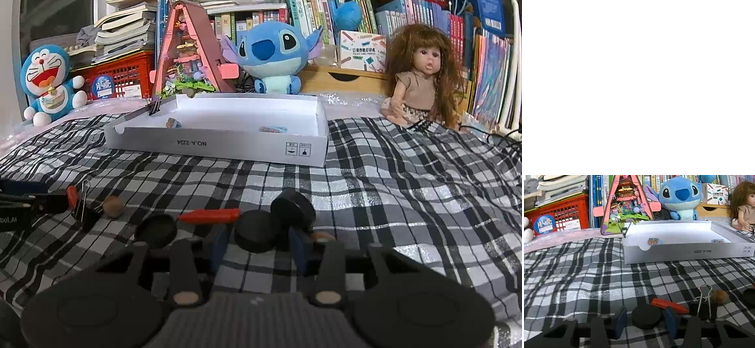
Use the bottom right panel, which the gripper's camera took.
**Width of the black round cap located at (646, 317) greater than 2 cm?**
yes

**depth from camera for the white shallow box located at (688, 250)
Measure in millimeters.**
about 269 mm

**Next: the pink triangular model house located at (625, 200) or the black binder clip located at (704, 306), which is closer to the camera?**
the black binder clip

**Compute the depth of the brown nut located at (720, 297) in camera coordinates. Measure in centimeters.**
about 17.1 cm

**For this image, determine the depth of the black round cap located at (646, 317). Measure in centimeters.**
about 15.4 cm

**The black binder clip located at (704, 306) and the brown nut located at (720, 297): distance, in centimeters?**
about 2.6 cm

